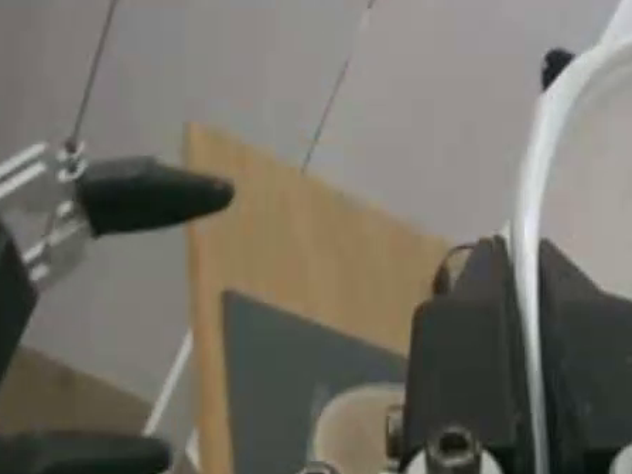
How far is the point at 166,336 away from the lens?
1.580 meters

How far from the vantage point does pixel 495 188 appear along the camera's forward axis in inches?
56.38

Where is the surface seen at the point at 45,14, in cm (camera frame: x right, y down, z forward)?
(-45.0, -28.4, 131.5)

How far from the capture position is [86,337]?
5.080ft

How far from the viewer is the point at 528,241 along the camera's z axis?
0.118 metres

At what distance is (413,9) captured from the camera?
1289 mm

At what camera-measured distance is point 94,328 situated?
1.544m

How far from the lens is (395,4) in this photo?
4.217 ft

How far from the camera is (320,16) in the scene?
129.6 centimetres

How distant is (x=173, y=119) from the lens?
4.503ft

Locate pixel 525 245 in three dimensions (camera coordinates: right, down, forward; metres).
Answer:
(0.037, 0.001, 0.118)
